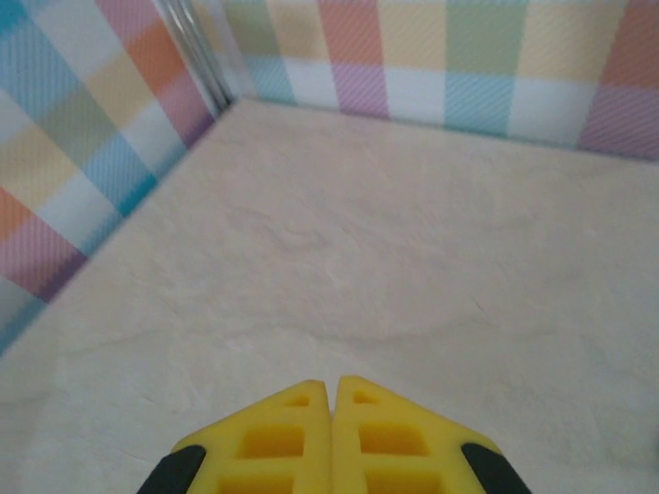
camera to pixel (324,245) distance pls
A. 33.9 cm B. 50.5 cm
B
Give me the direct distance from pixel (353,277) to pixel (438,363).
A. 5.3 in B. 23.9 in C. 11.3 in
A
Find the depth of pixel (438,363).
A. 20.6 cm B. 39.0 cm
B
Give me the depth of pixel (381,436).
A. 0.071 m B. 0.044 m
A
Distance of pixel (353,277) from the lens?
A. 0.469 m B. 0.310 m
A
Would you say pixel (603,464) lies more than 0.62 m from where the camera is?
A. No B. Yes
A
